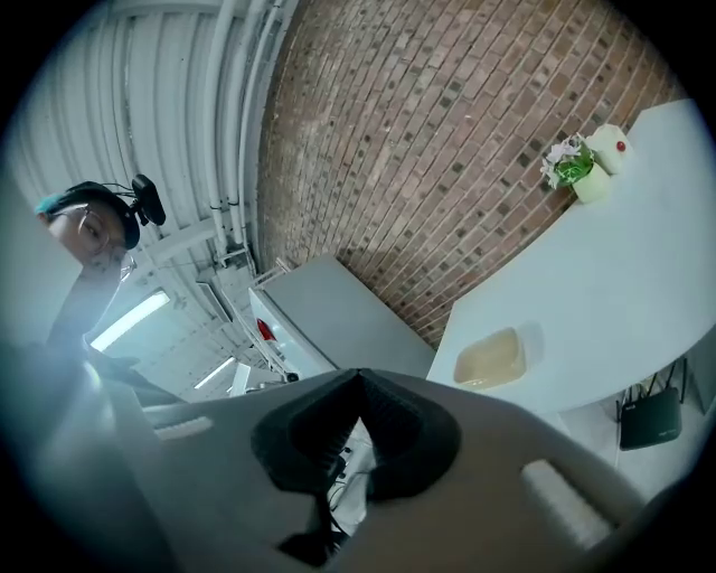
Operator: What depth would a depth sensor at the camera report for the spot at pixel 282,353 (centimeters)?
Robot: 96.5 cm
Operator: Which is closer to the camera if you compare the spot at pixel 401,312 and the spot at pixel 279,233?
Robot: the spot at pixel 401,312
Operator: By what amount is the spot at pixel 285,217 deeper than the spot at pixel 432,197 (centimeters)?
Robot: 64.4 cm
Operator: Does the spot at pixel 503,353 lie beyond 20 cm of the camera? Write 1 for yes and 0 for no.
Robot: 1
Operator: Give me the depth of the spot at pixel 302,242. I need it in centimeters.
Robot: 127.7 cm
